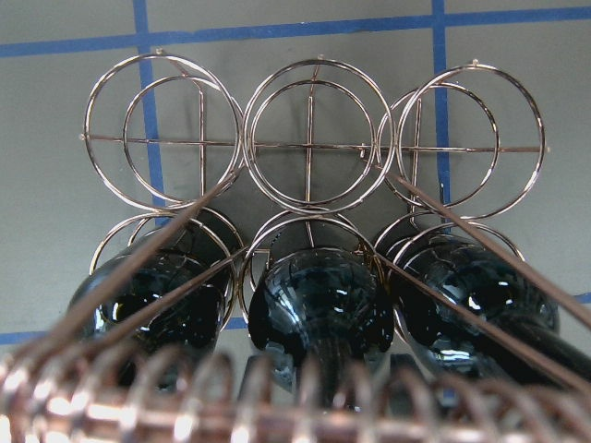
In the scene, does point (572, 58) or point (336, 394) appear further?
point (572, 58)

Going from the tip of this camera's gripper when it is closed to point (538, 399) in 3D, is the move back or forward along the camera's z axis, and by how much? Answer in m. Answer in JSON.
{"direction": "back", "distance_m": 0.026}

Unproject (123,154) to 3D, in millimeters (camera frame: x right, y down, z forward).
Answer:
(-142, -55, 351)

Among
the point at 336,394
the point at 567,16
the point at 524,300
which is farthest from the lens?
the point at 567,16

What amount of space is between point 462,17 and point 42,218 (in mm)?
378

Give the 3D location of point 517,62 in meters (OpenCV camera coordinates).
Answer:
(0.178, -0.129, 0.346)

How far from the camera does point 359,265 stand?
0.209 metres

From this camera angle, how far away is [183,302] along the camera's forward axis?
0.638 ft

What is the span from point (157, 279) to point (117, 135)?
19.6 cm

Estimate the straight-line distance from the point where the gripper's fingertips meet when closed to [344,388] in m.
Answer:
0.020

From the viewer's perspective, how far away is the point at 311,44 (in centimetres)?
34.2

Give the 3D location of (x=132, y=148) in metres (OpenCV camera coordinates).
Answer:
(-0.134, -0.060, 0.350)

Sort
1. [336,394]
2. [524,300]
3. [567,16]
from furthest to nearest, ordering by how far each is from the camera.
[567,16], [524,300], [336,394]

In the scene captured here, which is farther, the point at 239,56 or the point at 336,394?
the point at 239,56

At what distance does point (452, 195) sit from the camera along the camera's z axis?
0.359 meters

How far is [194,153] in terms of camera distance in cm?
35.1

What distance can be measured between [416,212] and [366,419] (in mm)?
257

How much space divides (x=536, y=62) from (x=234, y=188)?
0.266m

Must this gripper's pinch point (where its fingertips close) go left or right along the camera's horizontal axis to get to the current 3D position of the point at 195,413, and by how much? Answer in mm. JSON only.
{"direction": "left", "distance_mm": 39}

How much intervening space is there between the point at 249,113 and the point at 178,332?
0.680 feet

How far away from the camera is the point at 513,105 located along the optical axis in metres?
0.351

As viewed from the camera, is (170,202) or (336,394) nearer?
(336,394)

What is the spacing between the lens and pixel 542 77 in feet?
1.141

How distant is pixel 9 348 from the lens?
0.371 metres

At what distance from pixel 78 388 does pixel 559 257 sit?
1.233ft

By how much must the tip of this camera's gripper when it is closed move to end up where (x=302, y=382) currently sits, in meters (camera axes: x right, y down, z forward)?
(-0.010, -0.004, -0.016)

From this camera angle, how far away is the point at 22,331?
0.370 m
